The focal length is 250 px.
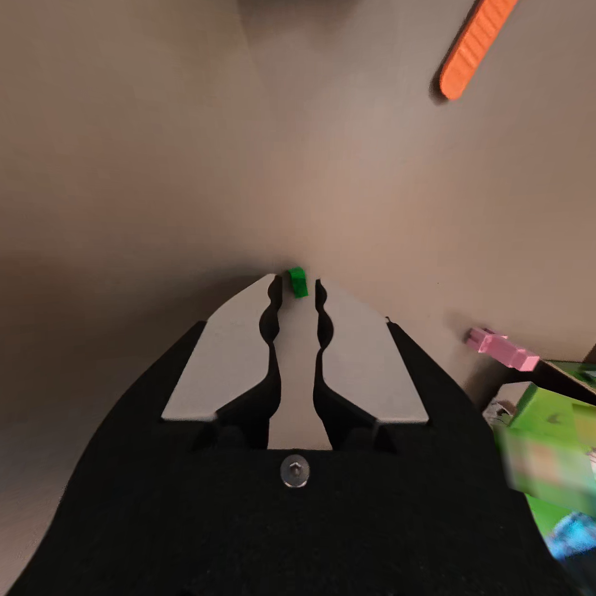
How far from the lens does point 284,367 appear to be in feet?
0.59

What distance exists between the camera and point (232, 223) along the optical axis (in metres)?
0.13

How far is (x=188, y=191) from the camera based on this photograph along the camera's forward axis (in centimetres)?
12.3

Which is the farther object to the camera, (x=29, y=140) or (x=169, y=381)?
(x=29, y=140)

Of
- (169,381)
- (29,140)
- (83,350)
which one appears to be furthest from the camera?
(83,350)

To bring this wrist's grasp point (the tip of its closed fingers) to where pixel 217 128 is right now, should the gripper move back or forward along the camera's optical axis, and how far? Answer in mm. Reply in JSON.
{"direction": "back", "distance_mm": 28}

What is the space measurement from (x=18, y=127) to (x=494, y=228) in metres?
0.26

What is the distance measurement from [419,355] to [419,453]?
32 mm

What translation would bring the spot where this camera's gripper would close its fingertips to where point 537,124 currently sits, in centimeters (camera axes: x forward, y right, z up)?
(0.8, 14.5, 9.5)

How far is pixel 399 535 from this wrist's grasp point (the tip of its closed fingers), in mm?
114

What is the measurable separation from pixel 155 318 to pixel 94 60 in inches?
4.50

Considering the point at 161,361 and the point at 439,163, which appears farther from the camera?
the point at 439,163

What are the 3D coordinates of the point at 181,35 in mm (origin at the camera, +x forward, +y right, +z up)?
(101, -47, 106)

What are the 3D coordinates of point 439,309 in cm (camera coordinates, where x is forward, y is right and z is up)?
(19.3, 10.9, -0.9)

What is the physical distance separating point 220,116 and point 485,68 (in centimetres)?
14.1

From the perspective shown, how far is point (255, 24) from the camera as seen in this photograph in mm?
105

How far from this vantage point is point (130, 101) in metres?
0.10

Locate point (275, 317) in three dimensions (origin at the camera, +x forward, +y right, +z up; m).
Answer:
(0.102, -0.009, -0.008)

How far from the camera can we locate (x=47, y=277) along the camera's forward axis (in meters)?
0.12

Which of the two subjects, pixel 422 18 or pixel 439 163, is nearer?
pixel 422 18

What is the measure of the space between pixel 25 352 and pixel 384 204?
215 millimetres

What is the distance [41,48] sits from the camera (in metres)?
0.09

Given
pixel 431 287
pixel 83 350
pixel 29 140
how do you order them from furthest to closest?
1. pixel 431 287
2. pixel 83 350
3. pixel 29 140

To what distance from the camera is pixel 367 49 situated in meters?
0.12

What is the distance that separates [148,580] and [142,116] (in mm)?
146

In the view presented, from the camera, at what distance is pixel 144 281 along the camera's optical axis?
0.439 feet

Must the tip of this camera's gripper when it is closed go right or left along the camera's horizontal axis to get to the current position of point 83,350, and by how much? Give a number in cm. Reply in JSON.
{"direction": "left", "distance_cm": 12.1}
